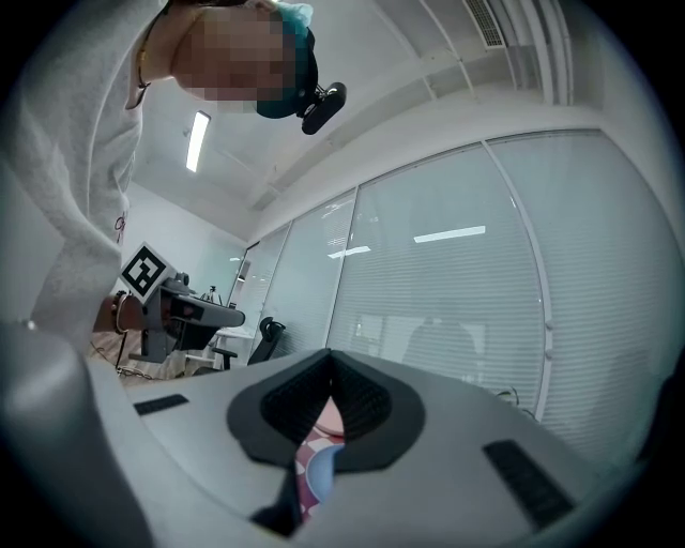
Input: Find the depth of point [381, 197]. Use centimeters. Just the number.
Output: 114.8
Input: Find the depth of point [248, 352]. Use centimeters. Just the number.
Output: 161.2
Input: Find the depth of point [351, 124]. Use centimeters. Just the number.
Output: 166.7
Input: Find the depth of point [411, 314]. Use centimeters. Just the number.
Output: 73.3
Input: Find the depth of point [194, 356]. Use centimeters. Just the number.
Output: 176.4
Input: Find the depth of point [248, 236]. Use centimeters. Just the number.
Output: 340.9
